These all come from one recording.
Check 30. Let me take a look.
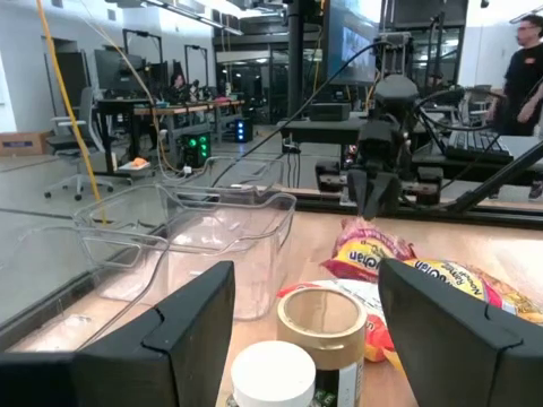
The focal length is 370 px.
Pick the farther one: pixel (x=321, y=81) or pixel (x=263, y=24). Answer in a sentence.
My answer is pixel (x=263, y=24).
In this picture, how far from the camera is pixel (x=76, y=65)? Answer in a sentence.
The camera is 16.2 ft from pixel (x=76, y=65).
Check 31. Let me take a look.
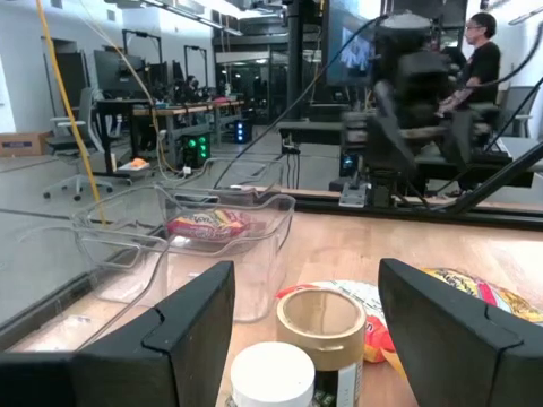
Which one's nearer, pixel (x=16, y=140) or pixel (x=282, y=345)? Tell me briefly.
Pixel (x=282, y=345), it seems.
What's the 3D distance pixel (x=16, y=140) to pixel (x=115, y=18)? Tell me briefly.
roughly 7.9 ft
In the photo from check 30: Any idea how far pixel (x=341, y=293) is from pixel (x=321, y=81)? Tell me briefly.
Straight line: 3.1 ft.
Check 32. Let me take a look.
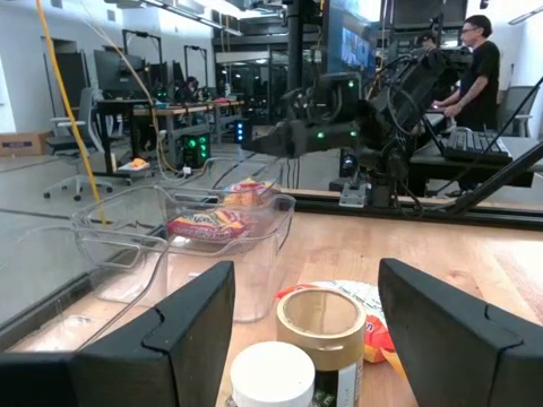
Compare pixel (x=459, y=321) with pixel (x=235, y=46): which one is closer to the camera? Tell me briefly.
Looks like pixel (x=459, y=321).
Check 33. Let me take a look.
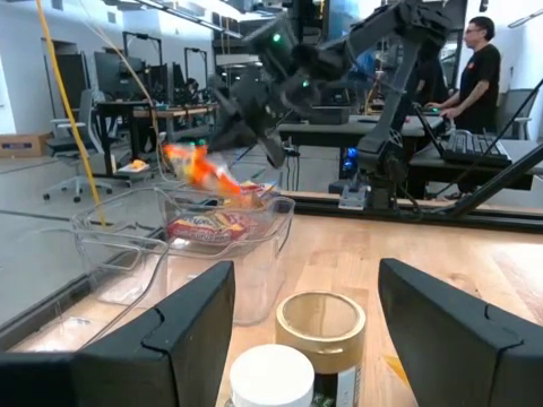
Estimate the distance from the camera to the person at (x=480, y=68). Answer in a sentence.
The person at (x=480, y=68) sits about 9.8 ft away.
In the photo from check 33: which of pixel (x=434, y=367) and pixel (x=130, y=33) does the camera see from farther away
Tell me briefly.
Probably pixel (x=130, y=33).
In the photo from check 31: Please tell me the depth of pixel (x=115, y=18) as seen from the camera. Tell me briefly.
About 16.4 ft from the camera.
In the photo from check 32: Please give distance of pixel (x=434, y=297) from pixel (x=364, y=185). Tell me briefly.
Close to 2.6 ft.
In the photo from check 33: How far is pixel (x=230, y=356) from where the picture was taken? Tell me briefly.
1.2 ft or so.
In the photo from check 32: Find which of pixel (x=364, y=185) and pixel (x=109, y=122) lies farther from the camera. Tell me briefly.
Pixel (x=109, y=122), I'd say.
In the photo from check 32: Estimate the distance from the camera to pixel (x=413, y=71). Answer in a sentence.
It's 2.2 ft away.
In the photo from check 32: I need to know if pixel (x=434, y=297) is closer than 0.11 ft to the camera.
no
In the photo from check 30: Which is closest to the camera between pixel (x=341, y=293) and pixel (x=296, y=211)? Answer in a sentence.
Pixel (x=341, y=293) sits closer.
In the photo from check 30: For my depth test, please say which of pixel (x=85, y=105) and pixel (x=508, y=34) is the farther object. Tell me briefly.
pixel (x=508, y=34)
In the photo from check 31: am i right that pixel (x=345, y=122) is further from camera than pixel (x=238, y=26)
no
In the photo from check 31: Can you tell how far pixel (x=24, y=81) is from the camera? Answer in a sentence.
I'd say 18.0 ft.
